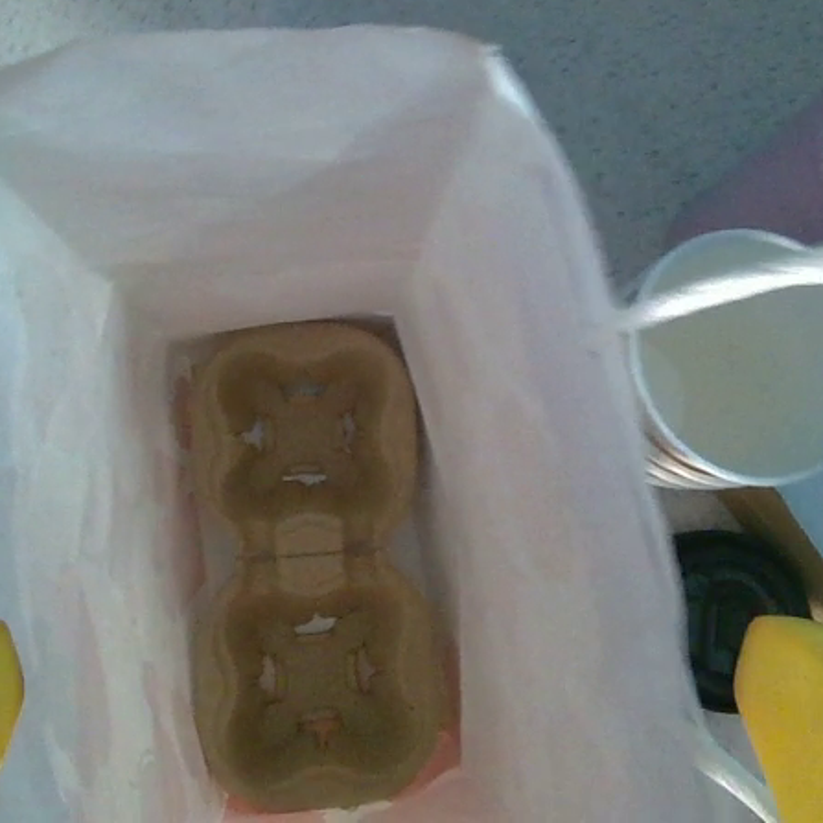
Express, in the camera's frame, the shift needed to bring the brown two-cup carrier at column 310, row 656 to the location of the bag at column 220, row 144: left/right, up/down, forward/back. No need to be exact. 0 in to the left, 7 in up, 7 in back.
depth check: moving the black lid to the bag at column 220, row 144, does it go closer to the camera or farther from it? Closer.
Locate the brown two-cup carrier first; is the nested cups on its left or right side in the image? Right.
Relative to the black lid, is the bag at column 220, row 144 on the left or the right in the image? Left.
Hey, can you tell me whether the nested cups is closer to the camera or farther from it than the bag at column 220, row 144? Farther.
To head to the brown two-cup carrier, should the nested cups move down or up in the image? Down.
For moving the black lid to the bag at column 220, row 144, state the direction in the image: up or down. Up.
